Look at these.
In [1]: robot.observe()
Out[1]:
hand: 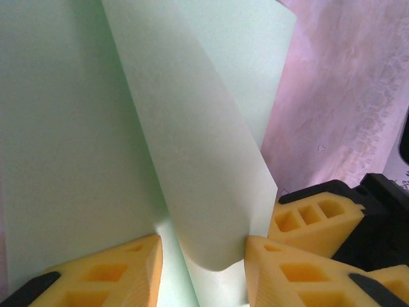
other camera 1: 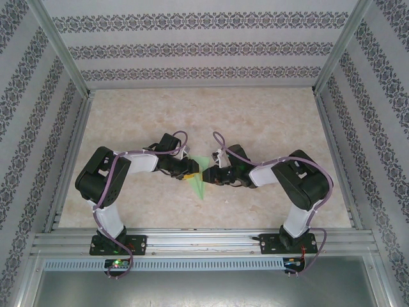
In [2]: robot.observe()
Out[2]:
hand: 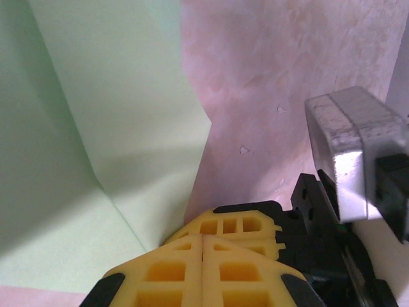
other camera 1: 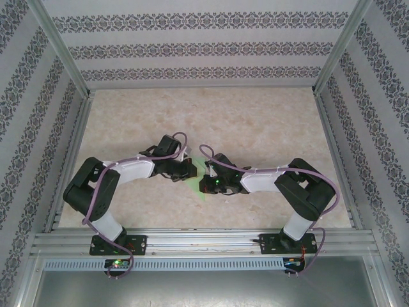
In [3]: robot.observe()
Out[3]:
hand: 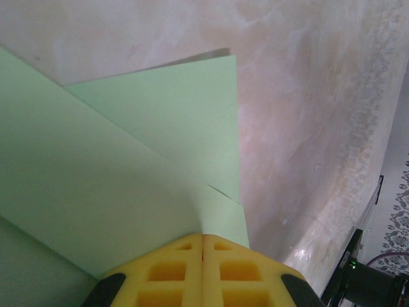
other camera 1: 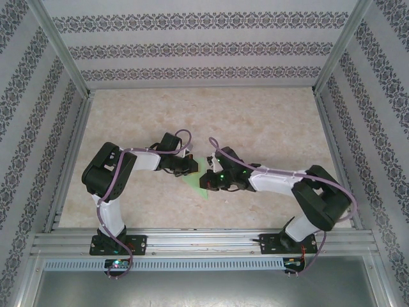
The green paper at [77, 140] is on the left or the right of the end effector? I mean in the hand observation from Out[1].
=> left
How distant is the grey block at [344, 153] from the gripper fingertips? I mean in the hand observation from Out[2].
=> 0.059 m
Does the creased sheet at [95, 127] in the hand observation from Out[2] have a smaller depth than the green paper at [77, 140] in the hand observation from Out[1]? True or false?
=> false
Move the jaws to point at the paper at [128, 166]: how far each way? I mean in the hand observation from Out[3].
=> 0.019 m left, 0.041 m up
